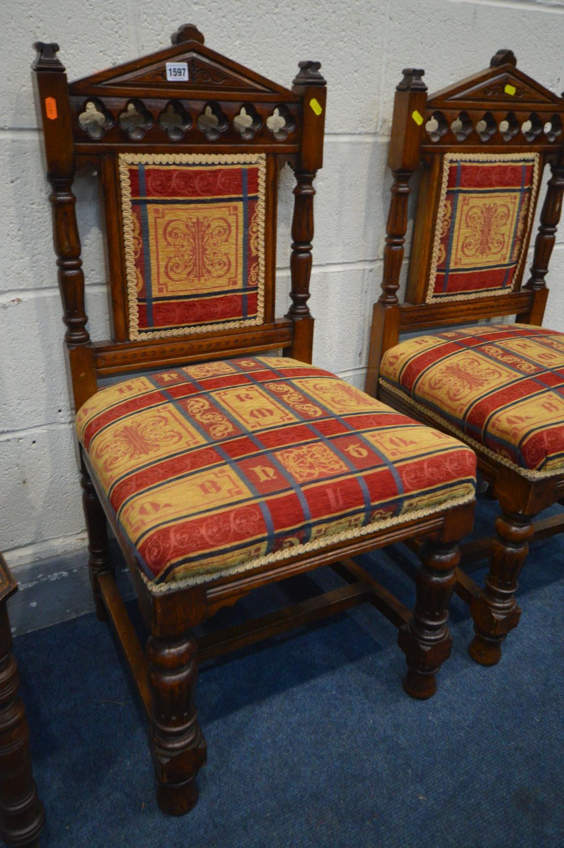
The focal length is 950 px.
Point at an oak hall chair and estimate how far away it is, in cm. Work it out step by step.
Location: (211, 386)
Opposite edges: (152, 54), (193, 802)
Span in pixels = √((193 - 152)² + (802 - 54)²) = 749 px
Actual span ≈ 108.0 cm
Depth = focal length · actual span / span in pixels = 950 · 108.0 / 749 = 137.0 cm
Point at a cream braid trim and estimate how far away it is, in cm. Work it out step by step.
Location: (305, 546)
Opposite edges: (150, 589), (473, 498)
Span in pixels = √((473 - 150)² + (589 - 498)²) = 336 px
Actual span ≈ 43.5 cm
Depth = focal length · actual span / span in pixels = 950 · 43.5 / 336 = 123.0 cm
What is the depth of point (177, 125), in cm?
140.1
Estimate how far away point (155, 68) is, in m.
1.330
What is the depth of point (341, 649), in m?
1.633
